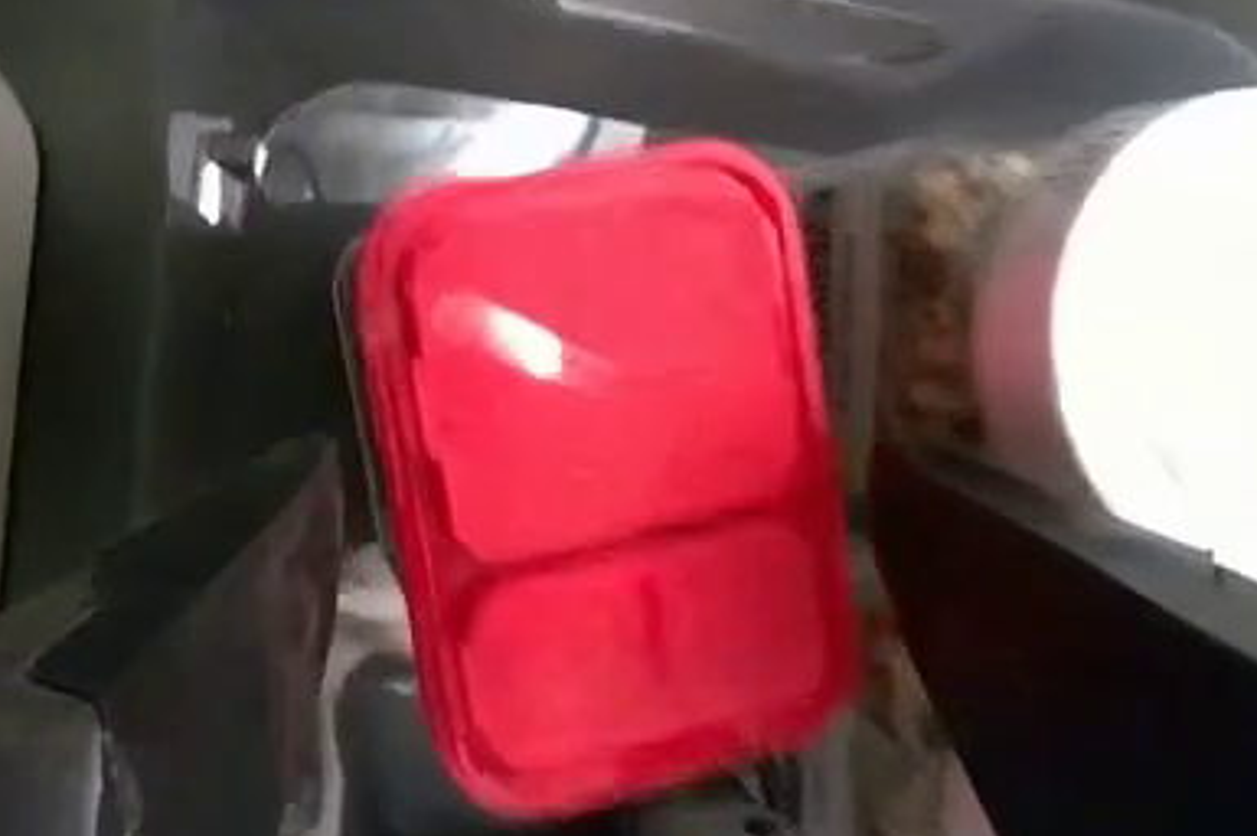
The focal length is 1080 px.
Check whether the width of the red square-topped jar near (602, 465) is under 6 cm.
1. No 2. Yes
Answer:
2. Yes
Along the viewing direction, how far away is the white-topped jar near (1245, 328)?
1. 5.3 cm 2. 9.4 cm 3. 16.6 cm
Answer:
2. 9.4 cm
